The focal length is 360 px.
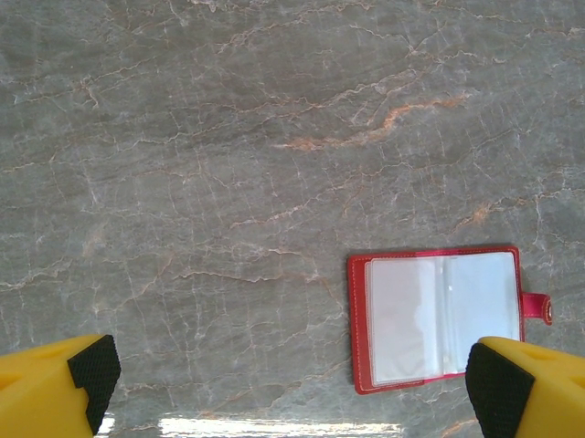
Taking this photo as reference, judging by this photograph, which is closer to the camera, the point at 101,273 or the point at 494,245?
the point at 101,273

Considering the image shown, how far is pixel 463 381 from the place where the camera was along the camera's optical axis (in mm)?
296

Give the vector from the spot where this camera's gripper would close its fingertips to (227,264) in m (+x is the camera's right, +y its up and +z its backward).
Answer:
(-0.045, 0.003, -0.166)

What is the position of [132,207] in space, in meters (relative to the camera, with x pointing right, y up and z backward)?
(-0.107, 0.009, -0.248)

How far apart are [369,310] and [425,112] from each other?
0.17 metres

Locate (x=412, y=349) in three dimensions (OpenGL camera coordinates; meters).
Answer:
(0.097, -0.100, -0.277)

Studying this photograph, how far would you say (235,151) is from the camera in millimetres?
265

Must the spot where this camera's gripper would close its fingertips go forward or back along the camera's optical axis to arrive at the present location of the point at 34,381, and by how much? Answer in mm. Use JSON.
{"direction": "back", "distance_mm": 27}

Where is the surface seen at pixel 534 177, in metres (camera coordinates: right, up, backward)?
(0.223, 0.039, -0.323)

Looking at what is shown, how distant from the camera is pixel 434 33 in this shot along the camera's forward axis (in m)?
0.31

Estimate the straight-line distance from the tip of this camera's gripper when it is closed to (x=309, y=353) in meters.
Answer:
0.19

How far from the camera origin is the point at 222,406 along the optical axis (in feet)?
0.83

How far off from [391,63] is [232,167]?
16.0cm

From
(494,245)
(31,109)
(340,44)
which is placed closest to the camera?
(31,109)

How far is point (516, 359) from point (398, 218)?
22.1 cm

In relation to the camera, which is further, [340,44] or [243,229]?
[340,44]

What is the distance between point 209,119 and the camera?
263mm

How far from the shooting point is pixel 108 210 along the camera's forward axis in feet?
0.80

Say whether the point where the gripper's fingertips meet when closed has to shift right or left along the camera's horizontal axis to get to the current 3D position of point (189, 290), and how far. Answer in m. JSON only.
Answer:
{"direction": "left", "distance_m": 0.071}

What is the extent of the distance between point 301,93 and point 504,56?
7.77 inches

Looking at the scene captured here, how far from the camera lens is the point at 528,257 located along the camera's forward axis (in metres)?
0.32

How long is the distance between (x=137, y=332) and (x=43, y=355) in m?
0.18

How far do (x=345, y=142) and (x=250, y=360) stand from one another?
7.10 inches

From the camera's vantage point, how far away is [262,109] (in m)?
0.27

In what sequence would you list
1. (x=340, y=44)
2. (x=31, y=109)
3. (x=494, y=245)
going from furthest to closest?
(x=494, y=245) > (x=340, y=44) > (x=31, y=109)

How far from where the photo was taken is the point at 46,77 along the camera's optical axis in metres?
0.24

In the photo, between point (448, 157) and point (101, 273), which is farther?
point (448, 157)
